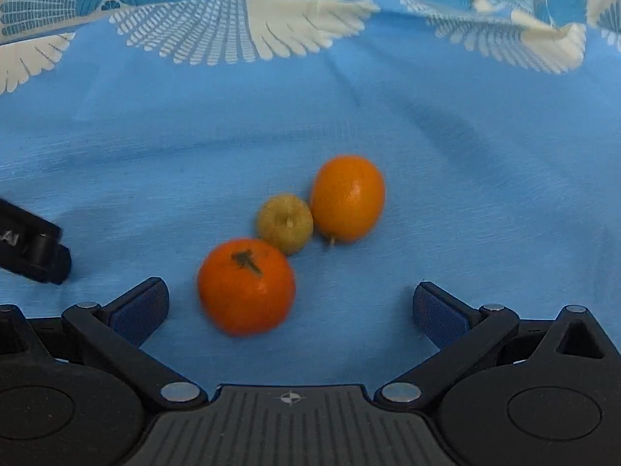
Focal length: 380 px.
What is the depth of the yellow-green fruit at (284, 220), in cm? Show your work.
Actual size ≈ 2.5 cm
Opposite edges: (261, 205), (310, 238)
Apparent size = √((310 - 261)² + (238 - 205)²) = 59 px
Distance from the camera = focal length × actual size / apparent size = 380 × 2.5 / 59 = 16.1 cm
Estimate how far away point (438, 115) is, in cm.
21.7
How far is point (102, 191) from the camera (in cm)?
18.3
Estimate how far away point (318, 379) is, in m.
0.121
